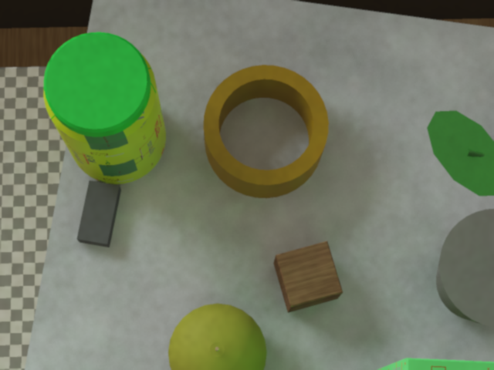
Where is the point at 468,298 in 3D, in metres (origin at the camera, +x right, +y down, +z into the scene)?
(0.164, 0.084, 0.761)

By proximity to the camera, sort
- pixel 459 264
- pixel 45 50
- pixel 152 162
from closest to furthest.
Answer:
1. pixel 459 264
2. pixel 152 162
3. pixel 45 50

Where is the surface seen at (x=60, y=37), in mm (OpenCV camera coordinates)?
(-284, -225, 1567)

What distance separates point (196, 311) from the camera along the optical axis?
785 millimetres

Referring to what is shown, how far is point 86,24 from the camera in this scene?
5.125ft

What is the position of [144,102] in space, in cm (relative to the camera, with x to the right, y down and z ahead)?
(-7.2, -5.8, 72.2)

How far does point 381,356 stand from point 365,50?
26.2 centimetres

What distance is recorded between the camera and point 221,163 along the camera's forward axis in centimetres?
81.6

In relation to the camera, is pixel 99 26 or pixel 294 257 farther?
pixel 99 26

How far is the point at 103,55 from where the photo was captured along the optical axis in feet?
2.388

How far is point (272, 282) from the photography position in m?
0.843

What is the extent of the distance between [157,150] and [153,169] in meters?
0.037

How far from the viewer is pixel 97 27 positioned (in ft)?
2.925

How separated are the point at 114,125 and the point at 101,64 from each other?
0.046 meters

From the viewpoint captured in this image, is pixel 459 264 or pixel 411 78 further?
pixel 411 78

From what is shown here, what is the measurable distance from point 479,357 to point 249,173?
239 millimetres

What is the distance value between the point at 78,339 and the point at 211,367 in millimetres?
131

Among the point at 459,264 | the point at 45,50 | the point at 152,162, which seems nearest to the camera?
the point at 459,264

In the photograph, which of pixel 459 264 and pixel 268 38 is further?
pixel 268 38

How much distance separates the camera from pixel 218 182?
2.827ft

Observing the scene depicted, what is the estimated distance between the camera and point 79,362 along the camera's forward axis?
825 millimetres

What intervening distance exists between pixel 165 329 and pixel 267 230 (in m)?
0.117

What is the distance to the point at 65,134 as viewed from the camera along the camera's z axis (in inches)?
29.08
